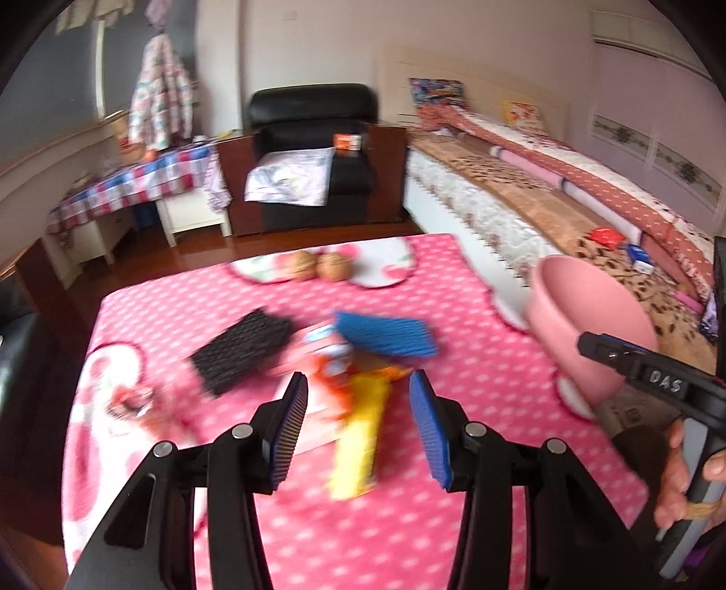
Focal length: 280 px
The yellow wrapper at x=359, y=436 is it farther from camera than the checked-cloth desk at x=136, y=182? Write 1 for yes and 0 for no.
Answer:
0
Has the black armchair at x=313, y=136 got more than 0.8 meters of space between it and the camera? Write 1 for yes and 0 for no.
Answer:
1
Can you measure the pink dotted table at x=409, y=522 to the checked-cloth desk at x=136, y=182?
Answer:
About 1.661 meters
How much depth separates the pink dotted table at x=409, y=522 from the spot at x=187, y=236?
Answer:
About 1.291 meters
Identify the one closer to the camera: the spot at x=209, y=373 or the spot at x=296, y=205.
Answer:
The spot at x=209, y=373
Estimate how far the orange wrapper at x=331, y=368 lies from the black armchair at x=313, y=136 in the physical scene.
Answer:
About 1.650 meters
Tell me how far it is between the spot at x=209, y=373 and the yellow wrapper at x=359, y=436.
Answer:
About 0.126 meters
